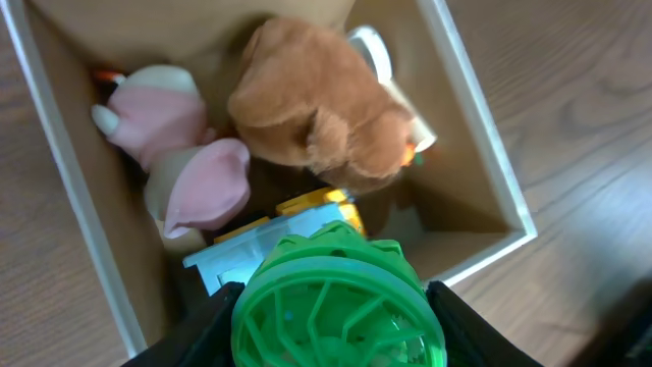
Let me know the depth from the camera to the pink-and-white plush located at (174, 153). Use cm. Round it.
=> 17 cm
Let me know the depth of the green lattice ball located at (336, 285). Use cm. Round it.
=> 7 cm
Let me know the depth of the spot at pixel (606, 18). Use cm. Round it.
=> 36 cm
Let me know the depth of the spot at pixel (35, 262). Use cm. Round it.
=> 20 cm
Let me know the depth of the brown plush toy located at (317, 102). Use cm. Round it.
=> 16 cm
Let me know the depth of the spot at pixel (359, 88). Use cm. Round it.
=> 17 cm
